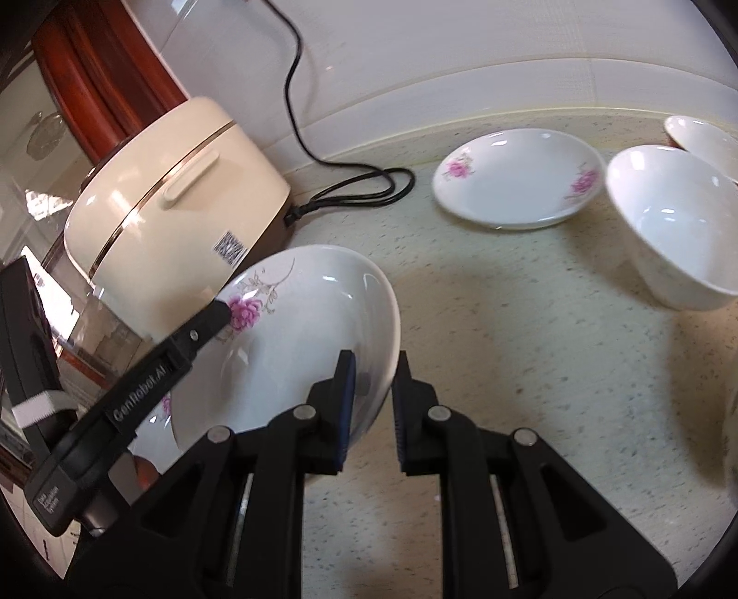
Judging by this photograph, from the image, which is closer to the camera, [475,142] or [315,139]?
[475,142]

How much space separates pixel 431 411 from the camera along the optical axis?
0.251 feet

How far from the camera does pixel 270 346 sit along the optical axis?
16.4cm

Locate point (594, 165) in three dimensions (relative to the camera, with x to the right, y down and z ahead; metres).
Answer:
(0.174, -0.095, 0.152)

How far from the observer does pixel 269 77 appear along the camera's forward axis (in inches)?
10.48

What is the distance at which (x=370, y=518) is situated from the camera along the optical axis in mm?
108

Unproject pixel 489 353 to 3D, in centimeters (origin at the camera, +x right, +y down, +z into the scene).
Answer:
(6.4, 3.6, 14.0)

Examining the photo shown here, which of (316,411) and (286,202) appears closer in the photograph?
(316,411)

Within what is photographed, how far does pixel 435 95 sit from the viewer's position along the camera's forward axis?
0.232 metres

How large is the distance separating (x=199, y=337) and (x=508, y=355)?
173 millimetres

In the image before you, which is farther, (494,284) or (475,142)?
(475,142)

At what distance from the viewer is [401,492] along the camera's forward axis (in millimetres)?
112

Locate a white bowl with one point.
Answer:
(673,230)

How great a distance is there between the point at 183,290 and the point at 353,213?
191 millimetres

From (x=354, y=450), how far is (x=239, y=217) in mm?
231

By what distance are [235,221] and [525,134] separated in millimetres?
293

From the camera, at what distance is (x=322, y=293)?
0.174 metres

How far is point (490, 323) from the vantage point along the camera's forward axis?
149mm
